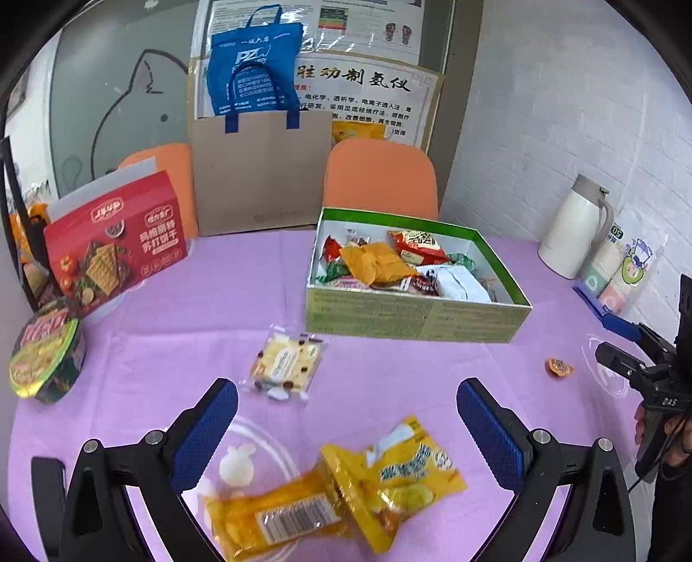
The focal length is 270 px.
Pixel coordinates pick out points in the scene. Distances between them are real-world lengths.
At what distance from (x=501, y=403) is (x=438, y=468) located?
0.13 m

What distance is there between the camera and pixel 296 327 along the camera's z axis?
310 millimetres

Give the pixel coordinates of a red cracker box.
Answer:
[115,248]

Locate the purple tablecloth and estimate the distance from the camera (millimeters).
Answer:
(389, 371), 280 millimeters

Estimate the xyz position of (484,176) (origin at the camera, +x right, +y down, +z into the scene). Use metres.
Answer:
(0.532, -0.496, 0.856)

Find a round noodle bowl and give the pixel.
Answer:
(45, 354)

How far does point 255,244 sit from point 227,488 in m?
0.38

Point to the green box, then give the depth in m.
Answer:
[414,317], 0.289 m

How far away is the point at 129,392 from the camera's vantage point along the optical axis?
0.672ft

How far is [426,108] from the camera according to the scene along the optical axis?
0.85m

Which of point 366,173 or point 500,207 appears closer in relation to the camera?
point 366,173

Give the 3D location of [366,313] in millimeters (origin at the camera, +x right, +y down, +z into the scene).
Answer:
(20, 11, 285)

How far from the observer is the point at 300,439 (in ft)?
0.70

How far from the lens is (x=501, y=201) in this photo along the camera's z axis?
0.80 metres

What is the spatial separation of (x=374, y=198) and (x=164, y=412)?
2.338ft

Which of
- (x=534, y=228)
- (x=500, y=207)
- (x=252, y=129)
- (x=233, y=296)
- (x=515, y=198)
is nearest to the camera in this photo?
(x=233, y=296)

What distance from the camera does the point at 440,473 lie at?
17.0 centimetres

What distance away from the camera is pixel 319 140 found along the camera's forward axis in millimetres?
692

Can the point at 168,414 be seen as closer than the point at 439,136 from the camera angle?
Yes

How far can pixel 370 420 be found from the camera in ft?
0.77

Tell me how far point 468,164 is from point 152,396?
122.4 centimetres
